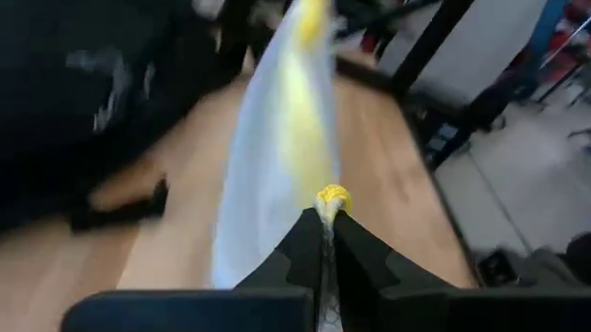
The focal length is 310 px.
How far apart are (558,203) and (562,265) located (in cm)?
294.8

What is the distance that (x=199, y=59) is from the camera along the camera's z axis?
382mm

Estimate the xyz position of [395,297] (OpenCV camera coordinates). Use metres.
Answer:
(0.016, 0.022, 0.051)

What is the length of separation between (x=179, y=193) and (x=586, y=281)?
0.85 metres

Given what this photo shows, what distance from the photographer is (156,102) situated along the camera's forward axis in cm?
31.7

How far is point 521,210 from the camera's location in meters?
2.57

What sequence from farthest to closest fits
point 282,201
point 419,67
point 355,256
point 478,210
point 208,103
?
point 478,210 → point 419,67 → point 208,103 → point 282,201 → point 355,256

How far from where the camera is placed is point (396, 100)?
696 millimetres

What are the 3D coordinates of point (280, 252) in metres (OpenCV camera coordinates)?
(-0.003, 0.020, 0.072)

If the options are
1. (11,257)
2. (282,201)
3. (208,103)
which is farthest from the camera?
(208,103)

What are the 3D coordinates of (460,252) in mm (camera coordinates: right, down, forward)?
(220, 115, 415)

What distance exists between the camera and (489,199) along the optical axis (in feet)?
8.21

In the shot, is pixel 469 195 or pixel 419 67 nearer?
pixel 419 67

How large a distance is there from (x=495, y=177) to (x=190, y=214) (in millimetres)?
3174

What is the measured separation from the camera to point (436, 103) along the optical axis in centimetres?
72.7

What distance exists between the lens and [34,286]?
20.8cm

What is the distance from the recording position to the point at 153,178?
30.4 centimetres

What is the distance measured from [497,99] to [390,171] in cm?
41.6

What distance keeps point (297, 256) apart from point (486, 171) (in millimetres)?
3271

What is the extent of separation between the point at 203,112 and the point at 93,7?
0.562 feet

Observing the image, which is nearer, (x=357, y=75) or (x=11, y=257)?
(x=11, y=257)

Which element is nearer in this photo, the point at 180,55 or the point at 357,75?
the point at 180,55

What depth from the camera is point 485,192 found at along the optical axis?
8.418ft
